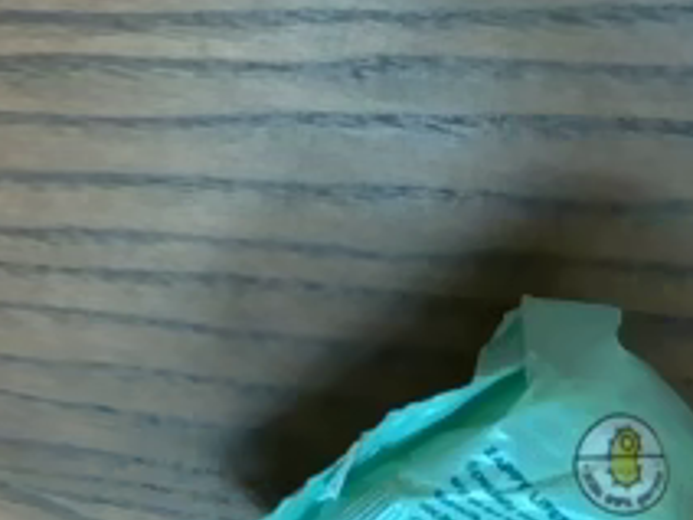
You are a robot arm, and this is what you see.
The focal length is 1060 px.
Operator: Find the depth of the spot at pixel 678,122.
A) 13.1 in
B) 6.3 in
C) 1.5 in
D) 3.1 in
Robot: B)
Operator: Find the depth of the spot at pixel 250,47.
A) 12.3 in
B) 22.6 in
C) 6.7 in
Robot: C)
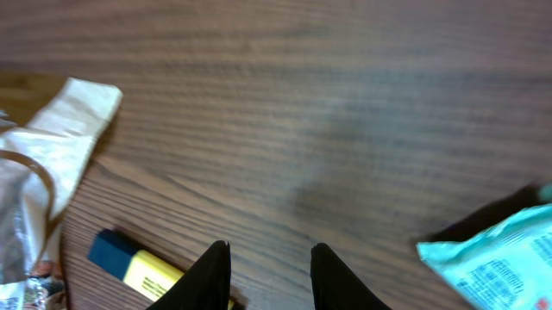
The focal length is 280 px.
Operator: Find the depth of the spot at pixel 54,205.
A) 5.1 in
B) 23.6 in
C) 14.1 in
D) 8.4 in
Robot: D)
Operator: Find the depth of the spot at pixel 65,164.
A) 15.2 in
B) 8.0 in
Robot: B)
